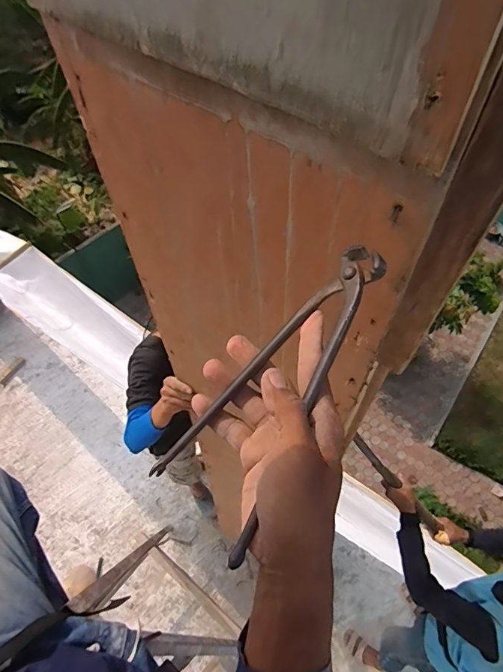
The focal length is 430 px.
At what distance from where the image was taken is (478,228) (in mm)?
311

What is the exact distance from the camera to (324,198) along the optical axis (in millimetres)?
365

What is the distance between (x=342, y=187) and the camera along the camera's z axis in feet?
1.133

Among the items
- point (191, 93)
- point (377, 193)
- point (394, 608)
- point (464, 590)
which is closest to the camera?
point (377, 193)

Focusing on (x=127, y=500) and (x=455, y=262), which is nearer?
(x=455, y=262)

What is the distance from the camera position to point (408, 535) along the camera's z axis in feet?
4.256

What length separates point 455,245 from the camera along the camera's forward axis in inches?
13.20

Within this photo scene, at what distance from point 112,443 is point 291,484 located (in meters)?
2.517

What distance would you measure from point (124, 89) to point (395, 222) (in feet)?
0.941

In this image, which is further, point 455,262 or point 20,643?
point 20,643

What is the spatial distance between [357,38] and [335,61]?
0.062 feet

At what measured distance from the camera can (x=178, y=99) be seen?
1.292 feet

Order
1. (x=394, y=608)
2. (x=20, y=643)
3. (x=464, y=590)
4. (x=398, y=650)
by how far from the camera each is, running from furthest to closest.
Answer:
(x=394, y=608) > (x=398, y=650) > (x=464, y=590) > (x=20, y=643)

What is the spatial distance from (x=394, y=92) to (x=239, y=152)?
161 millimetres

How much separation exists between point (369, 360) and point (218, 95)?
30.2 centimetres

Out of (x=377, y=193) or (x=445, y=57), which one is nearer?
(x=445, y=57)

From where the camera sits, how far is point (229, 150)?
1.294 feet

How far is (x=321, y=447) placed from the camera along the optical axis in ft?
0.896

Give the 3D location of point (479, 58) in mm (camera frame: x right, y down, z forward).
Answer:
(115, -138, 222)

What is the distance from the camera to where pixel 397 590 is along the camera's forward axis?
2074mm

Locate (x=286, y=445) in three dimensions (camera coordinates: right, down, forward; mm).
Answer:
(22, 69, 259)

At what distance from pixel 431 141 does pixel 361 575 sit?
2.410 metres

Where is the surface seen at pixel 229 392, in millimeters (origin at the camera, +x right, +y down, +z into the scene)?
(-17, 46, 339)
